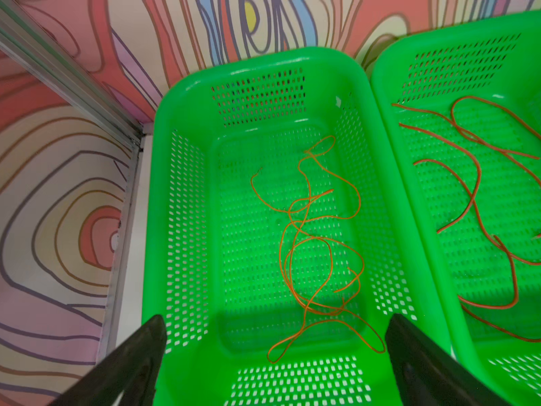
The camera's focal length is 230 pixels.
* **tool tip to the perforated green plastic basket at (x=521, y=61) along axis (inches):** 11.0
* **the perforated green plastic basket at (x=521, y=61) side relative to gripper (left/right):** right
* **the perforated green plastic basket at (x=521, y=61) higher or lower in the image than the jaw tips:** higher
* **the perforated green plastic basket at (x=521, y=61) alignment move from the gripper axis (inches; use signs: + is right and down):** 12.9, -4.2
